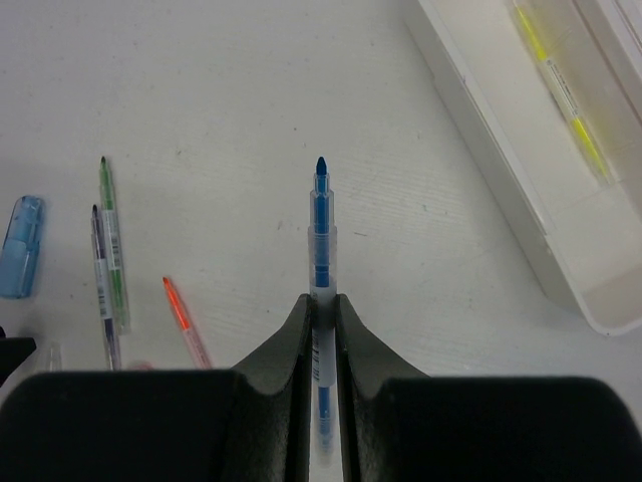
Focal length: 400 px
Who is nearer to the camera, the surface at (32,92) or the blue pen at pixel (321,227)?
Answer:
The blue pen at pixel (321,227).
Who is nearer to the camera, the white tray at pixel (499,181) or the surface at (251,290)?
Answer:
The white tray at pixel (499,181).
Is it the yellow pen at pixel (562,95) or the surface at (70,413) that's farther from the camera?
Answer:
The yellow pen at pixel (562,95).
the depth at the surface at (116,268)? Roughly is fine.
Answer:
32 cm.
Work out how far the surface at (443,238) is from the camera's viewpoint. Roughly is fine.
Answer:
30 cm.
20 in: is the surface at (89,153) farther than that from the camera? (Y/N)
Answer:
N.
